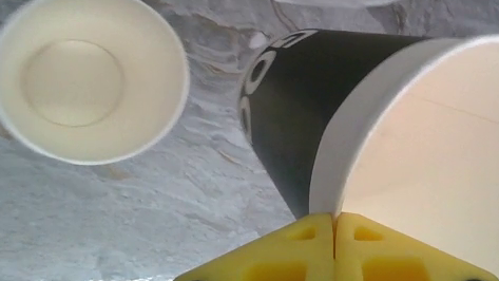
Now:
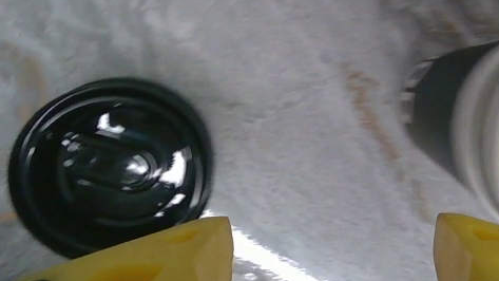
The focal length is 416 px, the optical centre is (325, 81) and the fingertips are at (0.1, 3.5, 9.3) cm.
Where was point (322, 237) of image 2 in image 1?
[25, 244]
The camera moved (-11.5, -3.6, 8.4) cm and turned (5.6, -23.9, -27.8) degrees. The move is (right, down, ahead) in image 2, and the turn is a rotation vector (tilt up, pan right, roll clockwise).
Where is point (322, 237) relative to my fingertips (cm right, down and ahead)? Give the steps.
Match in image 1: (25, 244)
Lens distortion: small
Corrected for the turn = (25, 244) rotated by (-5.6, 23.9, 27.8) degrees = (188, 157)
Parallax in x = 188 - 322 = -134 px
Pixels from centre = 188 - 325 = -137 px
Depth = (focal length · move right - pixels from centre · move ahead) / parallax = (416 · (-11.5) - (-137) · 8.4) / (-134) = (-4784 - (-1150.8)) / (-134) = -3633.2 / (-134) = 27.1 cm
Right of the camera = (x - centre x) · depth / focal length = (322 - 325) · 27.1 / 416 = -0.2 cm
Down from the camera = (y - centre y) · depth / focal length = (237 - 81) · 27.1 / 416 = 10.2 cm
Offset = (right, down, depth) - fingertips = (-0.2, 10.2, 27.1) - (0.1, 3.5, 9.3) = (-0.3, 6.7, 17.8) cm
Between the fingers? no
